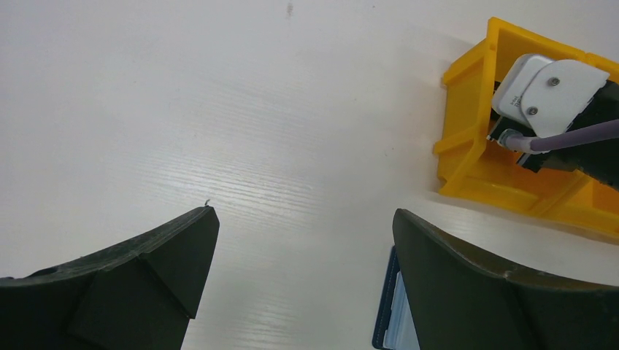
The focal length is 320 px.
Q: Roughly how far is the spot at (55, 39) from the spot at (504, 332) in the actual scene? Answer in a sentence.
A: The distance is about 395 millimeters.
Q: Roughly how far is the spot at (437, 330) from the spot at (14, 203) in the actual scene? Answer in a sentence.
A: The distance is about 336 millimeters.
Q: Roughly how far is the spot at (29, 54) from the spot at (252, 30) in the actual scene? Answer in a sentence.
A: The distance is about 205 millimeters.
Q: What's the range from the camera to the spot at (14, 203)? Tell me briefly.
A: Close to 264 millimeters.
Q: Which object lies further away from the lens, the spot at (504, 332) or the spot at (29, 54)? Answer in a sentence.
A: The spot at (29, 54) lies farther out.
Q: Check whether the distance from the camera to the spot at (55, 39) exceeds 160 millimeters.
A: yes
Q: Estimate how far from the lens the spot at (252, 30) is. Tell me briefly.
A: Close to 338 millimeters.
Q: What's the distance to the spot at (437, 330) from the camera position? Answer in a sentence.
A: The camera is 94 millimeters from the spot at (437, 330).
